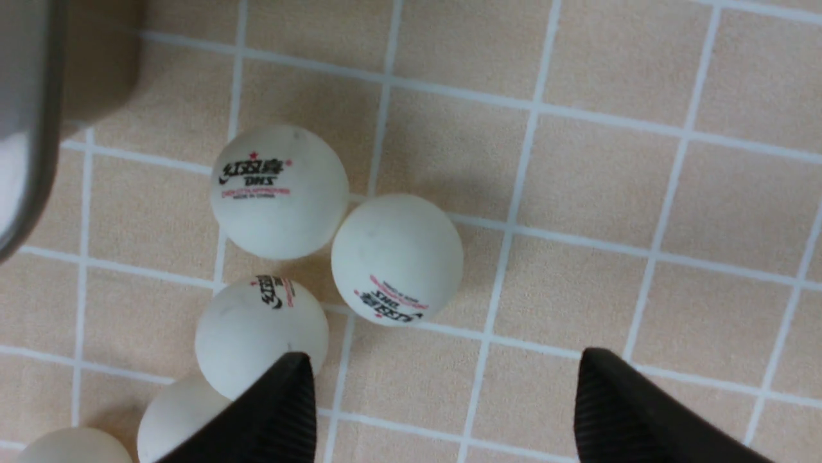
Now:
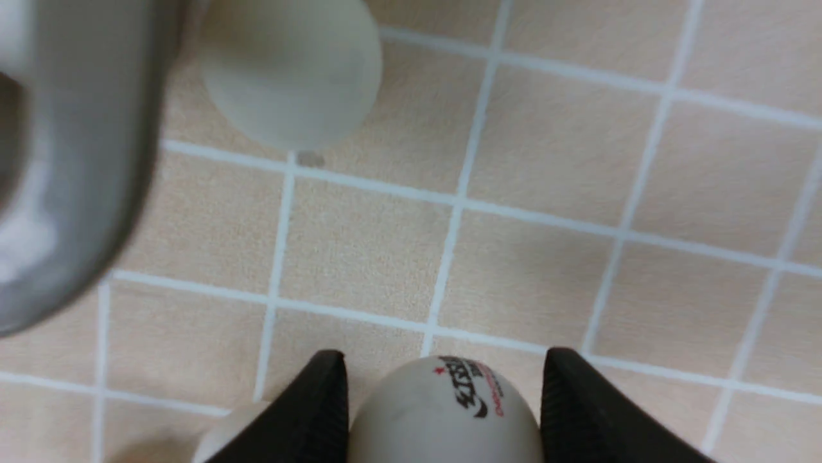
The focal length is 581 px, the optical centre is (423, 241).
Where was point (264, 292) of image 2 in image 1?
[210, 278]
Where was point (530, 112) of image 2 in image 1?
[426, 124]
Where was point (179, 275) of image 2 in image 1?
[141, 263]
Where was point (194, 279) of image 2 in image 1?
[153, 267]
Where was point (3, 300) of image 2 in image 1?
out of view
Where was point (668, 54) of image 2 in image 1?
[539, 75]
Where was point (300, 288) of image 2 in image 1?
[240, 275]
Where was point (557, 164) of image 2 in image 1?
[451, 168]
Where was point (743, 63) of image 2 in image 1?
[605, 81]
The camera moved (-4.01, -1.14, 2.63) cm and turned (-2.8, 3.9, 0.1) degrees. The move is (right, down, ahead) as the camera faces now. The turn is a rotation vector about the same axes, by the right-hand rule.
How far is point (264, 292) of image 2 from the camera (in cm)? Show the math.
Match in image 1: (210, 278)
Lens distortion: small
Without the rotation = (210, 278) rotated by (2.8, -3.9, -0.1) degrees = (164, 251)
Parallax in x = 164 - 264 = -100 px
Pixels from centre = 164 - 423 = -259 px
Depth = (focal length * move right - pixels from centre * move ahead) / parallax = (581 * (-4.01) - (-259) * 2.63) / (-100) = (-2329.81 - (-681.17)) / (-100) = -1648.64 / (-100) = 16.5 cm
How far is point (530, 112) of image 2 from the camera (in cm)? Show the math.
Match in image 1: (426, 124)
Lens distortion: small
Without the rotation = (426, 124) rotated by (2.8, -3.9, -0.1) degrees = (386, 94)
Parallax in x = 386 - 530 = -144 px
Pixels from centre = 386 - 423 = -37 px
Depth = (focal length * move right - pixels from centre * move ahead) / parallax = (581 * (-4.01) - (-37) * 2.63) / (-144) = (-2329.81 - (-97.31)) / (-144) = -2232.5 / (-144) = 15.5 cm
